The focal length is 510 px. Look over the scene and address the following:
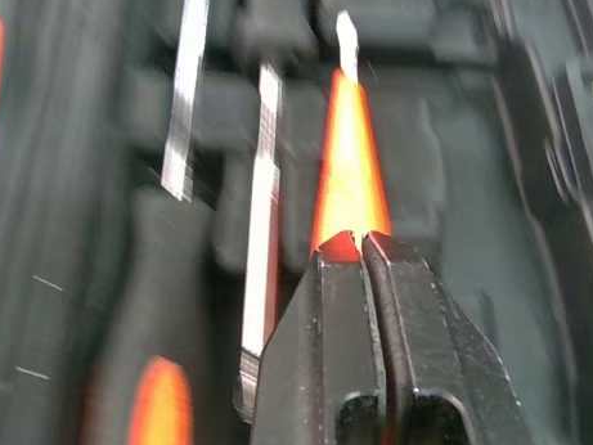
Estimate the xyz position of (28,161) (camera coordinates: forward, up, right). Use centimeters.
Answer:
(11.9, 1.4, -6.2)

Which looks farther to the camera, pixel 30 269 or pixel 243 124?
pixel 243 124

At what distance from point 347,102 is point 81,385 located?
0.091 metres

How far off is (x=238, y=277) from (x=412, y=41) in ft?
0.294

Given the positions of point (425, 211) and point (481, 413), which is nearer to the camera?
point (481, 413)

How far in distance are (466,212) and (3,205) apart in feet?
0.386

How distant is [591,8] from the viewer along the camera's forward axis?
14.9 centimetres

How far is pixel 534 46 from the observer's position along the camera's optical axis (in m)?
0.148

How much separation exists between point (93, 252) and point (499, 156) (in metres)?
0.117

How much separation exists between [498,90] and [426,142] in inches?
1.81

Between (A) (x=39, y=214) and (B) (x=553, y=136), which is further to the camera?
(B) (x=553, y=136)

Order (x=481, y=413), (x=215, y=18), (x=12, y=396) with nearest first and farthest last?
(x=481, y=413) < (x=12, y=396) < (x=215, y=18)

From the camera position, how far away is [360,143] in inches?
5.00

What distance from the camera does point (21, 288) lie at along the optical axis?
0.108 metres

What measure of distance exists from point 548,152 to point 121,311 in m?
0.118

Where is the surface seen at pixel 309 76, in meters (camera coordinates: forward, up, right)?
(0.147, 0.042, 0.004)

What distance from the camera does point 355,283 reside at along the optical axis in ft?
0.240

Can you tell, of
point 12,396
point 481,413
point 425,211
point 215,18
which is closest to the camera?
point 481,413

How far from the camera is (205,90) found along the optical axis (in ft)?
0.441

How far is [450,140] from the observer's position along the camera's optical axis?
0.502ft

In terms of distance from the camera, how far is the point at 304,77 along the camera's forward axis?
5.72 inches

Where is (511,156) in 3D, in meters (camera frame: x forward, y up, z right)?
(0.152, 0.020, 0.066)

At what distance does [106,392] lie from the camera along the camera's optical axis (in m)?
0.104
